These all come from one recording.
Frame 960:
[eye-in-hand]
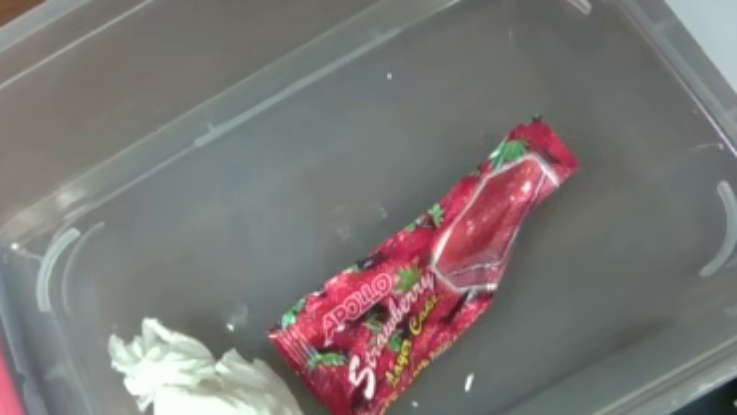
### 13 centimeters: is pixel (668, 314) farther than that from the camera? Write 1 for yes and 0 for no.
1

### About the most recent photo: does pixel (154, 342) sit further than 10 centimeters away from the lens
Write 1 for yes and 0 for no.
1

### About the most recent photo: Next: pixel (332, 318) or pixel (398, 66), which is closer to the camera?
Pixel (332, 318).

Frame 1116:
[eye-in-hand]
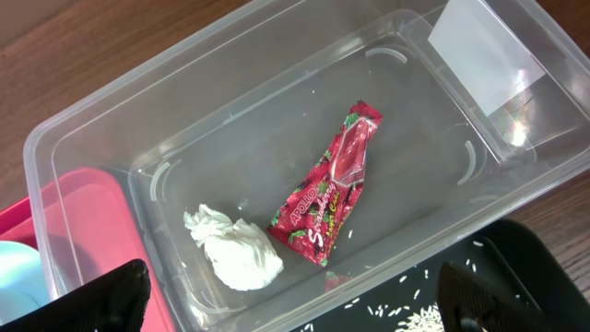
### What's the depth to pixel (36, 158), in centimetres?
19.4 centimeters.

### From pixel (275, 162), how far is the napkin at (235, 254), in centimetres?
9.1 centimeters.

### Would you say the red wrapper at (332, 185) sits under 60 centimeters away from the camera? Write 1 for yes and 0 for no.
1

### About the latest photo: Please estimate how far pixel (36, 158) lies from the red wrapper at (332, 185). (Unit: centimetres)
20.8 centimeters.

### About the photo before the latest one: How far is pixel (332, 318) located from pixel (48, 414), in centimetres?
12.5 centimeters.

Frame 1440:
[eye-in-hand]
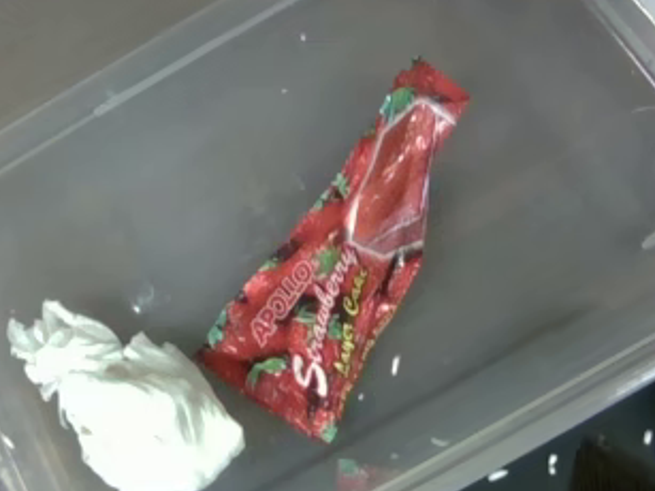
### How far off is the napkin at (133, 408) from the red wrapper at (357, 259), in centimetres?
9.2 centimeters.

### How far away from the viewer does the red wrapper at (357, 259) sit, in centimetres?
24.8 centimeters.

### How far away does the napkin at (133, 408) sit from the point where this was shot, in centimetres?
21.0 centimeters.

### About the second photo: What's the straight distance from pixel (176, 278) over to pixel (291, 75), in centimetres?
21.0 centimeters.

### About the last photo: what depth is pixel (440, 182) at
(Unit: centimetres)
26.8 centimeters.

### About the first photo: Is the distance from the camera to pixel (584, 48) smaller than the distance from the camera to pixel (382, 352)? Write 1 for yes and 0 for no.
0

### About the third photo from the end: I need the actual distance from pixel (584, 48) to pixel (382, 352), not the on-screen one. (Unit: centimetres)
15.4 centimeters.

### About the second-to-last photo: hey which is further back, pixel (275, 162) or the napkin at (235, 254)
Pixel (275, 162).

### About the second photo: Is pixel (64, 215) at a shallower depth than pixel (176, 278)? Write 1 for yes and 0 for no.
1

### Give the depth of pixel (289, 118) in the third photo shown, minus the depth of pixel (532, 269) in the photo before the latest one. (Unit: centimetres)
6.6 centimeters.

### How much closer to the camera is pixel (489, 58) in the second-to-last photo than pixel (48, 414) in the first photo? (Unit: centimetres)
5.3 centimeters.

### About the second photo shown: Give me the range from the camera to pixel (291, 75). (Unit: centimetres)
28.4 centimeters.

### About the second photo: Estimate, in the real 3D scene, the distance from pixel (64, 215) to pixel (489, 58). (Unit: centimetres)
30.2 centimeters.

